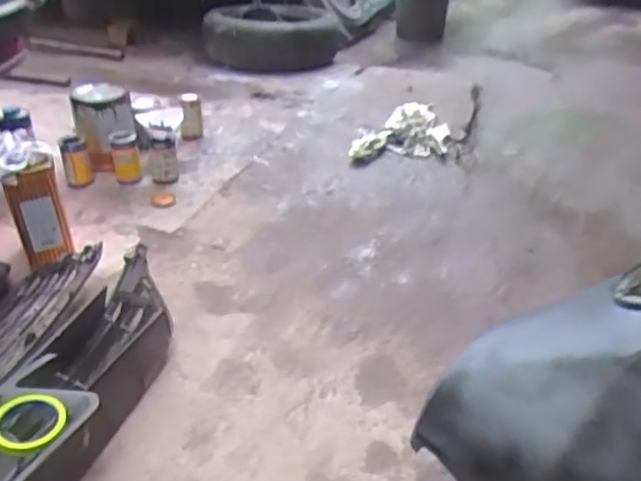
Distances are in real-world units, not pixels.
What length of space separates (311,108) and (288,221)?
2.434 feet

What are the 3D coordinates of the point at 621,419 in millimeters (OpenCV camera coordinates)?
(251, 150, 541)

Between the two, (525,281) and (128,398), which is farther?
(525,281)

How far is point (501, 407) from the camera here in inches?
25.60

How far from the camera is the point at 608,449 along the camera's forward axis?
0.551 m

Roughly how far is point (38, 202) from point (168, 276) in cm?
30.6

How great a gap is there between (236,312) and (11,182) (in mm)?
515

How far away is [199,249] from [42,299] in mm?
362

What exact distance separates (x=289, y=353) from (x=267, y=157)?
828 mm

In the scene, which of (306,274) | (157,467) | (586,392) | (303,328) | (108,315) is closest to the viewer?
(586,392)

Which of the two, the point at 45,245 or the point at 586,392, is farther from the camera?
the point at 45,245

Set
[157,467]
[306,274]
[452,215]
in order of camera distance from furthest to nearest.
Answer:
[452,215] → [306,274] → [157,467]

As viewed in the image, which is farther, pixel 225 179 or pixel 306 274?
pixel 225 179

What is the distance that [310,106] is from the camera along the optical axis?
7.242 feet

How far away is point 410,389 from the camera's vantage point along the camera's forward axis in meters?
1.248

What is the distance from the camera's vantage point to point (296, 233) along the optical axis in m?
1.570

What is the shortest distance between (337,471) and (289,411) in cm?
13.5

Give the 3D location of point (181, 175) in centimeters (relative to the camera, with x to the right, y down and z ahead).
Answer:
(-38.5, -18.0, 176.0)

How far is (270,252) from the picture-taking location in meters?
1.514

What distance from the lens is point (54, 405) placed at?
90.5 cm

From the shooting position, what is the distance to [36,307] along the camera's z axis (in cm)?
121.0

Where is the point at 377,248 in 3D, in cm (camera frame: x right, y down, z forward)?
(13.3, 1.9, 150.7)

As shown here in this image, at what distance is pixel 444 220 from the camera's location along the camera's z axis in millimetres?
1627
